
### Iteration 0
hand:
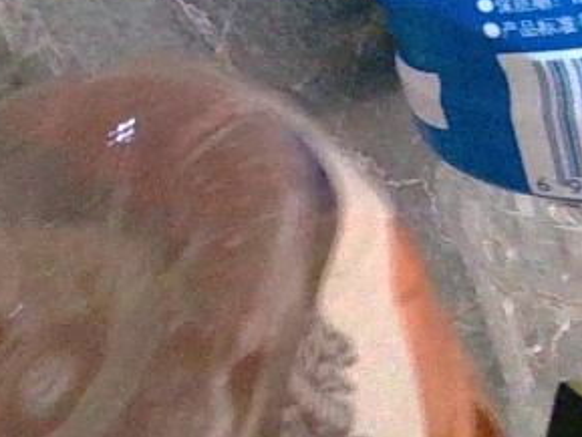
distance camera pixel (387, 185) Looks like 13.1 cm.

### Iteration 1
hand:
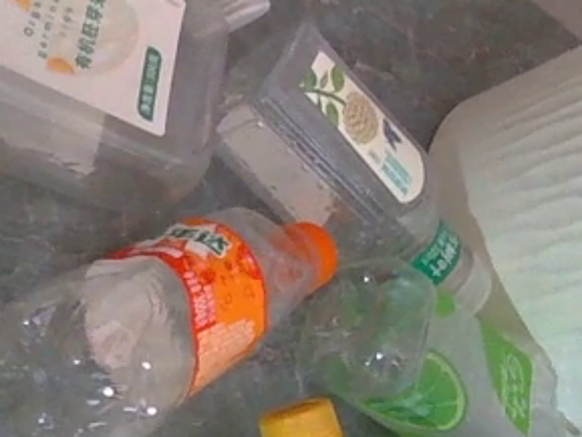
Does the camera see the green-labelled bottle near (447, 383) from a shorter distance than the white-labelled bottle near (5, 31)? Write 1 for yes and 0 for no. 0
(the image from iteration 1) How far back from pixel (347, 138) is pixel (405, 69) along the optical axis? Approximately 14.4 cm.
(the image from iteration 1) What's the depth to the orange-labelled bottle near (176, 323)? It's about 25.6 cm away.
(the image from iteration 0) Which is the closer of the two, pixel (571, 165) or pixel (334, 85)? I'd say pixel (571, 165).
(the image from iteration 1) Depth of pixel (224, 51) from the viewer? About 30.6 cm.
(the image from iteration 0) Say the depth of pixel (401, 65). That's 10.3 cm.
